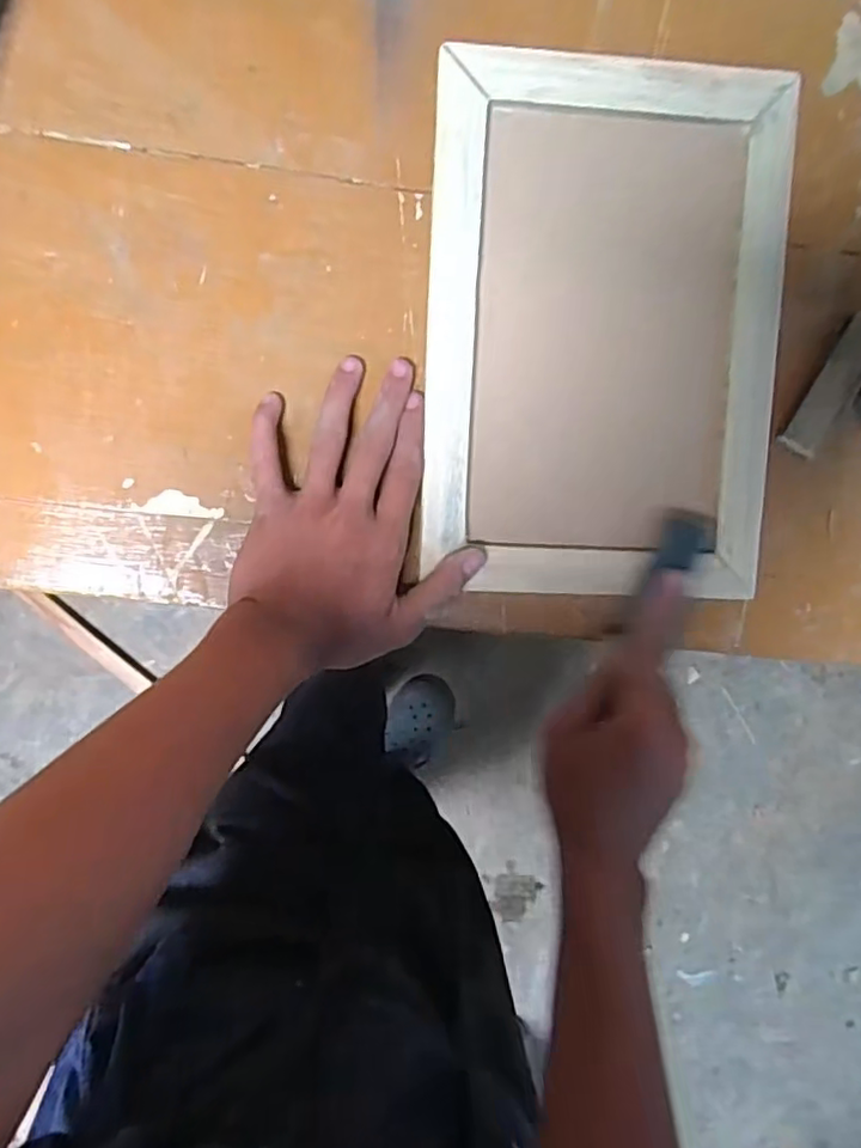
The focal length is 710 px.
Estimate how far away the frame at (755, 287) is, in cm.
40.8
